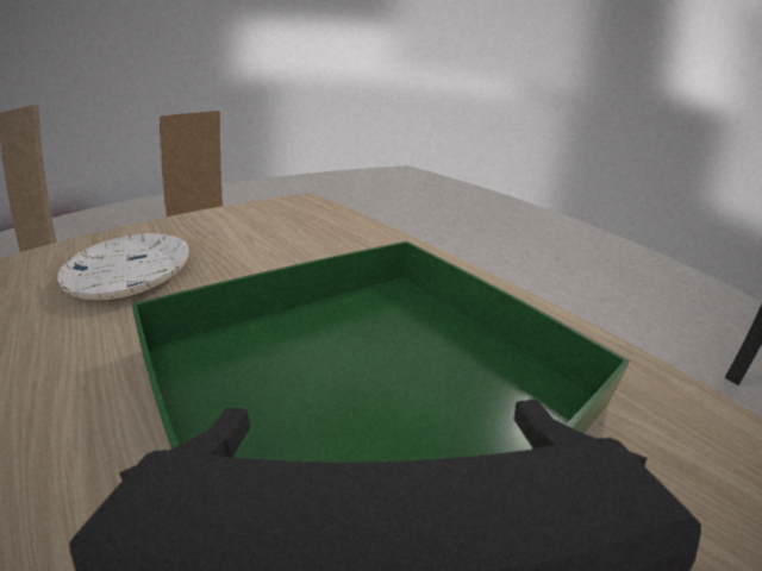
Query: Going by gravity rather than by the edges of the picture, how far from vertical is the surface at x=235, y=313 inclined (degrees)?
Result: 0
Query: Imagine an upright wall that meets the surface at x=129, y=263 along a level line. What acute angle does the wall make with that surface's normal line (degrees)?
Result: 0
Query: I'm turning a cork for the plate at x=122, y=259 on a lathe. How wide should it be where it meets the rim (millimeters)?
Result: 157
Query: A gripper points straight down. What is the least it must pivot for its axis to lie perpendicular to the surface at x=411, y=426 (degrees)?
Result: 0
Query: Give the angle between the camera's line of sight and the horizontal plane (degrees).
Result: 27
